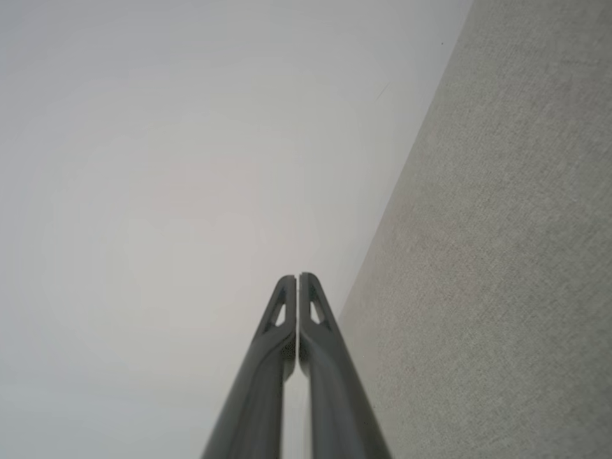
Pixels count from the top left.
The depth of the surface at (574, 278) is 15.5cm.
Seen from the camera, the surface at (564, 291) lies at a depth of 15.9cm.
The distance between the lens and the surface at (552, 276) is 16.7cm.
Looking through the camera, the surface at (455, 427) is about 21.7cm away.
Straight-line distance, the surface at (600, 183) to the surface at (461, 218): 10.3cm.
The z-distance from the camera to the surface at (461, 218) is 24.9cm.
